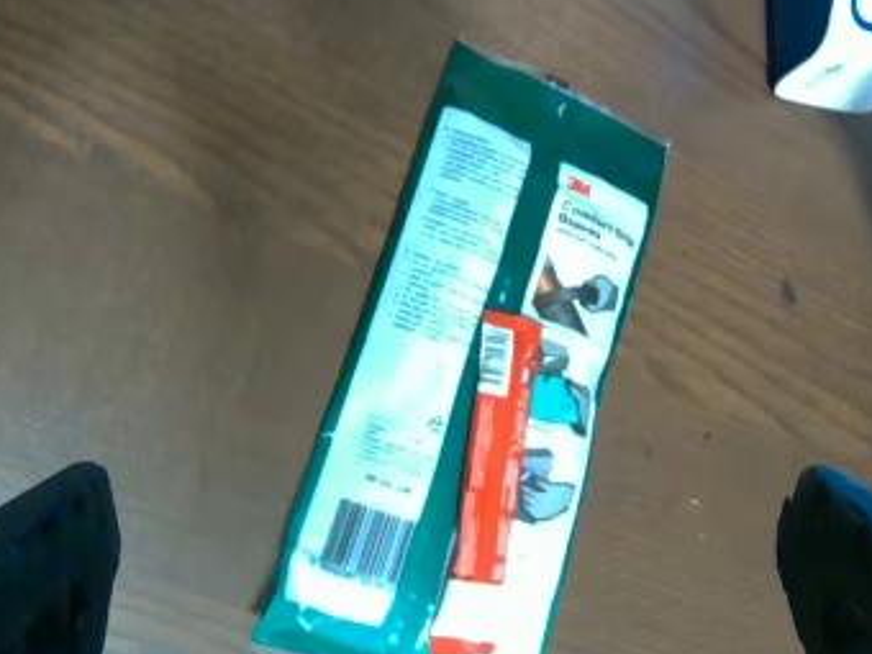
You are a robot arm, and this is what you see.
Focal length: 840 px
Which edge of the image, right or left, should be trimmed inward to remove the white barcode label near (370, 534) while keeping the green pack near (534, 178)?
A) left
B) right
A) left
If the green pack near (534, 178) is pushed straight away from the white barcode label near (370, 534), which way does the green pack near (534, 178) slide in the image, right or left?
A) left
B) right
B) right
